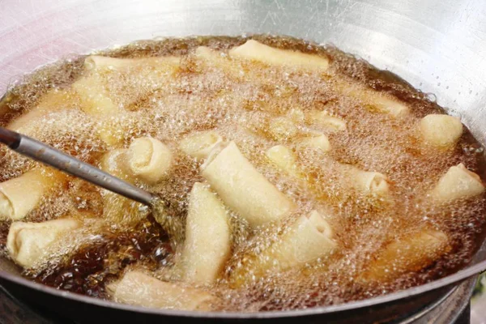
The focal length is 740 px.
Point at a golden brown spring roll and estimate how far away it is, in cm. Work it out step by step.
Location: (158, 293)
Edges: (107, 285), (213, 302)
Size in the image = sqrt((213 - 107)^2 + (302 - 285)^2) = 107 px
Actual size: about 8.5 cm
Depth = focal length * actual size / size in the image = 740 * 8.5 / 107 = 58.8 cm
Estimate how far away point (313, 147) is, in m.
0.735
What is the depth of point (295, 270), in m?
0.610
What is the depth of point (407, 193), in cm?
69.8
